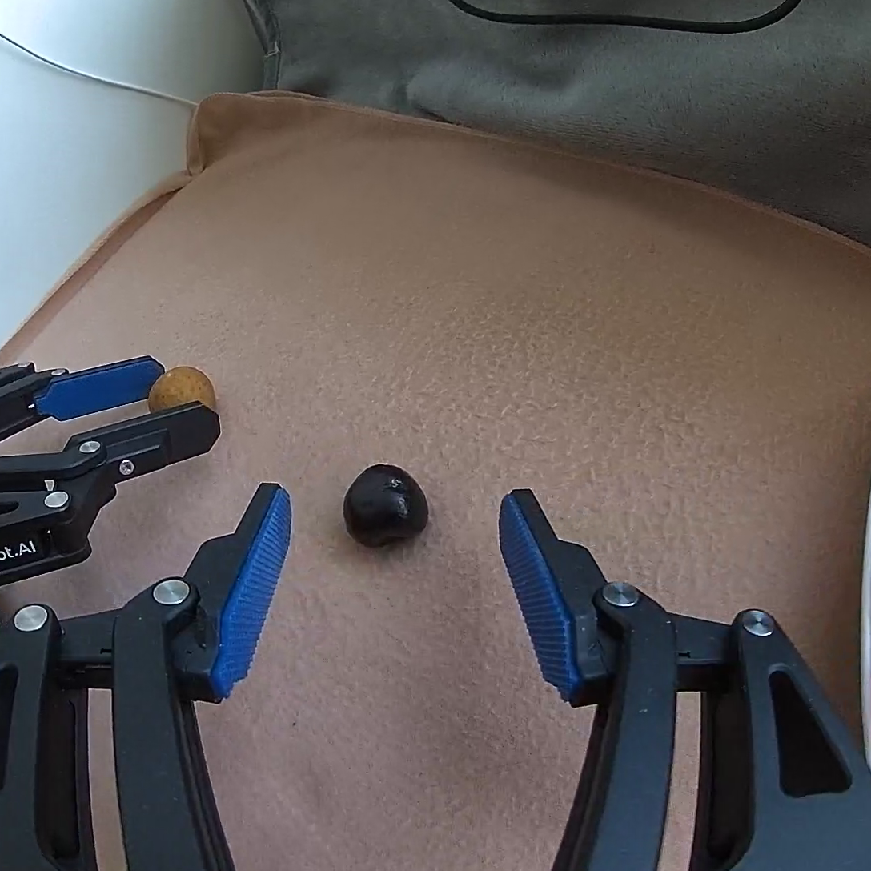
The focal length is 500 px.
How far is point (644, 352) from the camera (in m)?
0.157
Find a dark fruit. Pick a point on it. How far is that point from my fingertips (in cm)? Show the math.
Where the fingertips would meet: at (393, 510), depth ≈ 12.9 cm
Dark fruit: at (384, 504), depth ≈ 13.7 cm
Ahead = object depth − fingertip depth = 13.7 − 12.9 = 0.8 cm
Right of the fingertips ≈ -0.2 cm
Down from the fingertips ≈ 0.0 cm
Total distance = √(ahead² + right² + down²) = √(0.8² + (-0.2)² + 0.0²) = 0.8 cm
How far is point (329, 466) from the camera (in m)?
0.166
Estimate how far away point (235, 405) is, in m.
0.191
